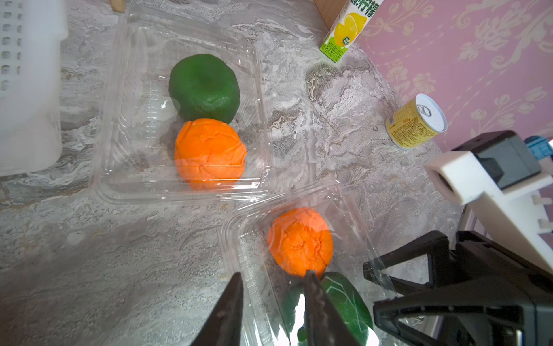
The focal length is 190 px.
Which of the bright orange at pixel (210, 149) or the container at pixel (133, 171) is the shorter distance from the camera?
=> the bright orange
Quick one: depth of the yellow can? Give it in millimetres. Roughly is fine.
=> approximately 332 mm
Determine the physical width of the bright orange at pixel (210, 149). Give it in millimetres. Roughly is fine.
=> approximately 61 mm
please estimate depth for the dark green fruit at pixel (204, 90)
Give it in millimetres. Roughly is fine.
=> approximately 186 mm
